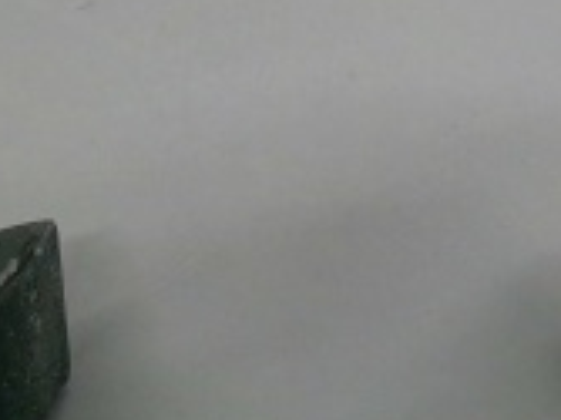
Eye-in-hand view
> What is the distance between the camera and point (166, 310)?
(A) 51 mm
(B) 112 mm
(B)
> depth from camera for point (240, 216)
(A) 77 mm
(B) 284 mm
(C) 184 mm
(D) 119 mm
(D)
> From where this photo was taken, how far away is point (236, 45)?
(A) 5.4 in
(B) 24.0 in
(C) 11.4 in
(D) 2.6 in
(A)
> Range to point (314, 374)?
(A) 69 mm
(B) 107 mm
(B)
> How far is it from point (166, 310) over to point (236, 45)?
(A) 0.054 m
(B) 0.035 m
(A)
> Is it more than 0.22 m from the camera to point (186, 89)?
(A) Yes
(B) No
(B)
